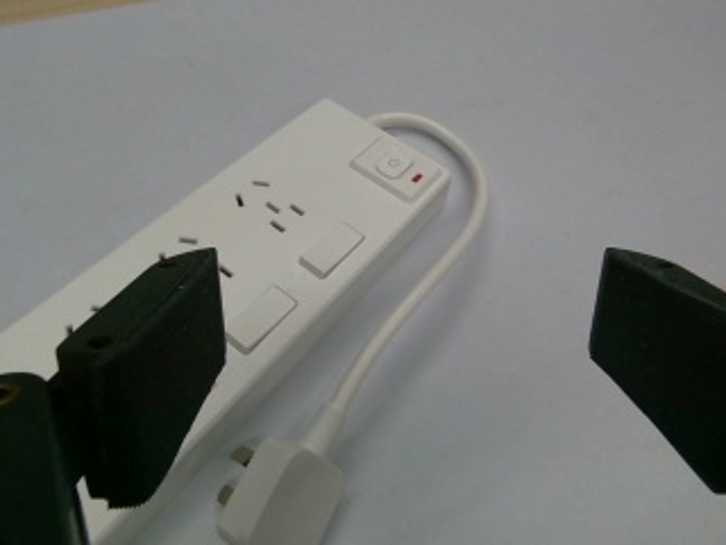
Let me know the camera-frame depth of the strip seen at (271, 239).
Roughly 0.217m from the viewpoint.
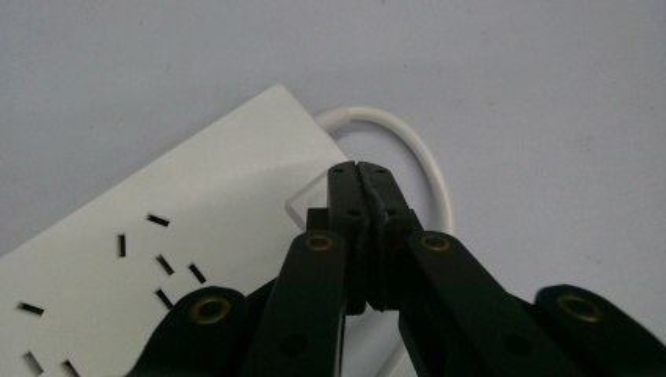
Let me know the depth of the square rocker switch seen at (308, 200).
Roughly 0.126m from the viewpoint.
